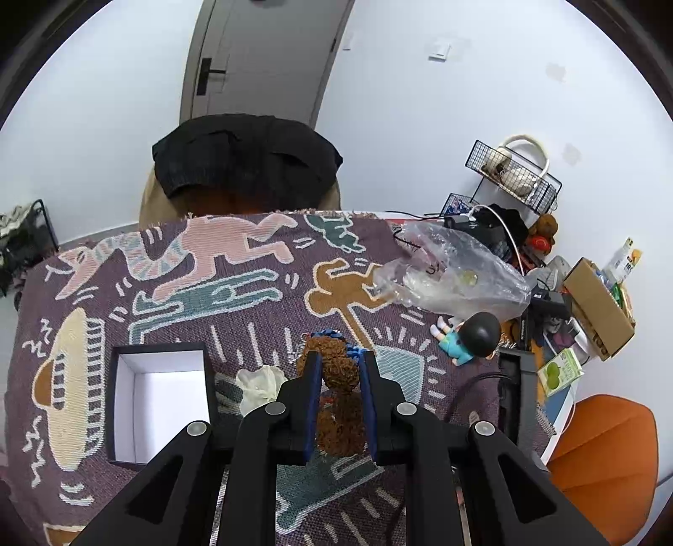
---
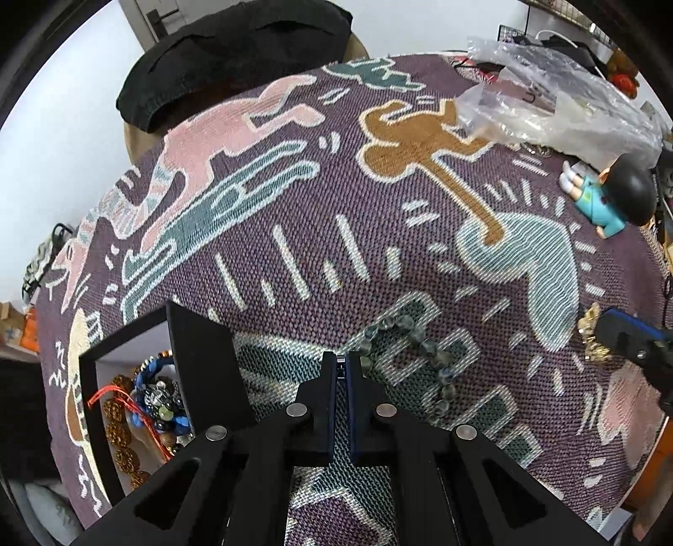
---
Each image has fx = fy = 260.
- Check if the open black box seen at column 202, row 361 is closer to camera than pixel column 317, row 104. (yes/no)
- Yes.
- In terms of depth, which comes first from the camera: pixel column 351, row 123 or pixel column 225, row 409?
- Out of pixel column 351, row 123 and pixel column 225, row 409, closest to the camera is pixel column 225, row 409.
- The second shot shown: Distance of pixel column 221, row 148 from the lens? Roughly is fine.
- By my estimate, pixel column 221, row 148 is 23 cm from the camera.
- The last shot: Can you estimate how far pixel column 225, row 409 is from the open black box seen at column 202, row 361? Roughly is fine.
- The Euclidean distance from the open black box seen at column 202, row 361 to pixel column 225, row 409 measures 3 cm.
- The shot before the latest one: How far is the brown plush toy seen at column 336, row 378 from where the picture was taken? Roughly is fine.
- The depth of the brown plush toy seen at column 336, row 378 is 12 cm.
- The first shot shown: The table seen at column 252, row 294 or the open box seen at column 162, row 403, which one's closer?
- Of the table seen at column 252, row 294 and the open box seen at column 162, row 403, the one nearer the lens is the open box.
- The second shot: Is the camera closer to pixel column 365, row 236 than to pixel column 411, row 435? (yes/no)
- No.
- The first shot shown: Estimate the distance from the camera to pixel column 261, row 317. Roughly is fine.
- From the lens, pixel column 261, row 317 is about 32 cm away.
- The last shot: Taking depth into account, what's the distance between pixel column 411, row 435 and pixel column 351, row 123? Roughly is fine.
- Measured in 3D, the distance from pixel column 411, row 435 to pixel column 351, row 123 is 26 cm.
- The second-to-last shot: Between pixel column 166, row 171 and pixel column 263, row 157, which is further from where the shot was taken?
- Of the two, pixel column 263, row 157 and pixel column 166, row 171, the farther is pixel column 263, row 157.
